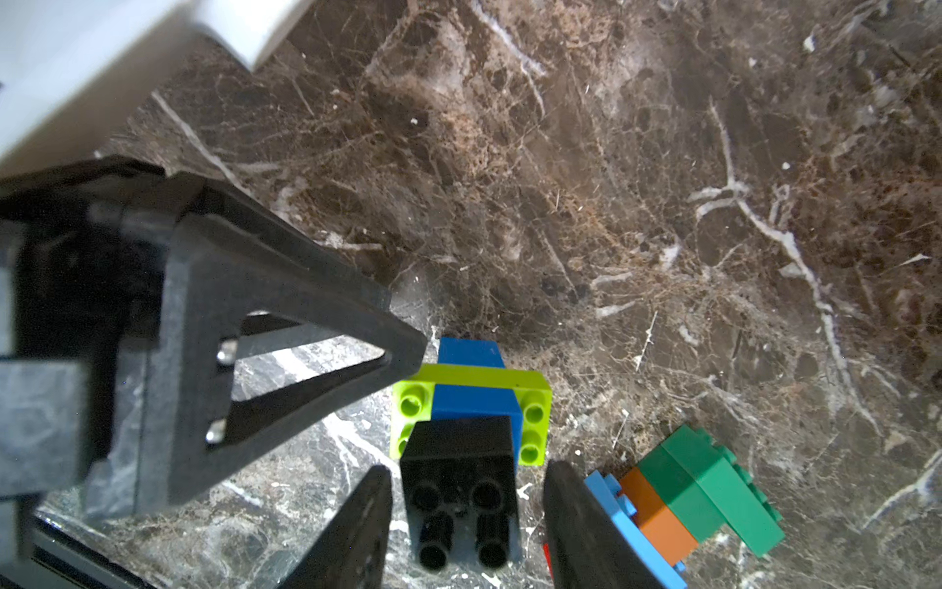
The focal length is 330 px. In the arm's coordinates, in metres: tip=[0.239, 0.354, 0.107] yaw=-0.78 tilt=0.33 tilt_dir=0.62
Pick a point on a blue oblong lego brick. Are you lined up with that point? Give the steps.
Blue oblong lego brick: at (469, 352)
Going straight down, the gripper lands at: (471, 481)
Offset right in the image ≈ 0.003 m
Offset up in the image ≈ 0.013 m
Image right, in the arm's axes = (cos(yaw), sin(yaw)) = (cos(-0.78), sin(-0.78)) = (0.711, -0.703)
Image up, in the arm's axes = (-sin(yaw), cos(yaw)) = (0.703, 0.711)
Move = offset right × image right + offset up × image up = 0.003 × (0.711, -0.703) + 0.013 × (0.703, 0.711) = (0.011, 0.007) m
Goal = tip + move = (0.239, 0.354) + (0.011, 0.007) = (0.250, 0.361) m
Distance to move = √(0.011² + 0.007²) = 0.013 m
Lined up (within 0.02 m)? 0.013 < 0.02, so yes
